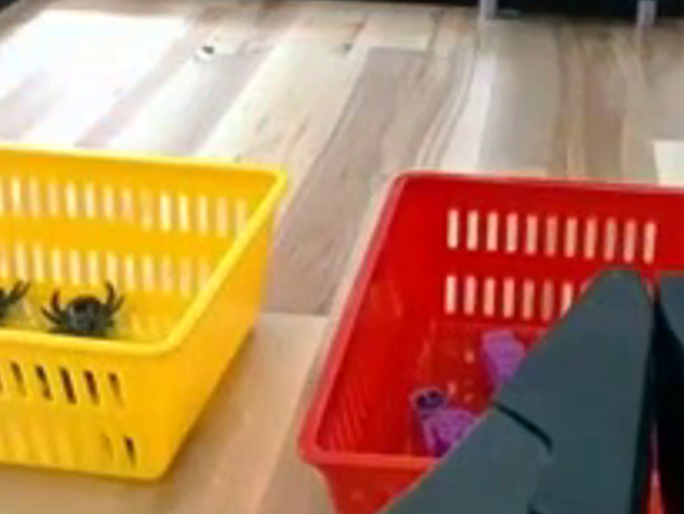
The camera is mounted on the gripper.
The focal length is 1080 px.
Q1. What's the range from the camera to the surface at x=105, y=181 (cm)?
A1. About 42 cm.

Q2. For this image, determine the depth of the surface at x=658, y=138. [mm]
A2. About 543 mm.

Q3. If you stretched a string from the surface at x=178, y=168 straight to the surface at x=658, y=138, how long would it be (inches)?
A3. About 10 in.

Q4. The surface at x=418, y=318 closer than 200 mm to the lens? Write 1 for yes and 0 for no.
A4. 0

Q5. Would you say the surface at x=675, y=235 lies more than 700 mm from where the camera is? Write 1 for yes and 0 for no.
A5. 0

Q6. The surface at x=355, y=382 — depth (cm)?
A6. About 31 cm.

